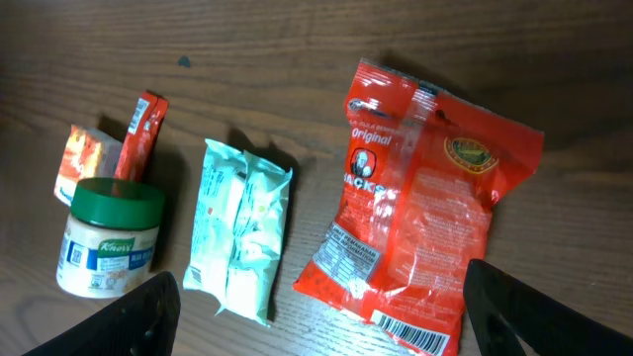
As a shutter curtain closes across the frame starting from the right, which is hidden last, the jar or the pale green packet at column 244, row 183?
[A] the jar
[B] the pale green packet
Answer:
[A]
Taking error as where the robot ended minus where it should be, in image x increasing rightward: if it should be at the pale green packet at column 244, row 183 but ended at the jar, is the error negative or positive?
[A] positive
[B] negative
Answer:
[B]
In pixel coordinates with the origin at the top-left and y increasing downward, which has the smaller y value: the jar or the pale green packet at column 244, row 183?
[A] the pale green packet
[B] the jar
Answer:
[A]
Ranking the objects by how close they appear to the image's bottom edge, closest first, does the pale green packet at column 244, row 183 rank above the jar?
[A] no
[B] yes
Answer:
[A]
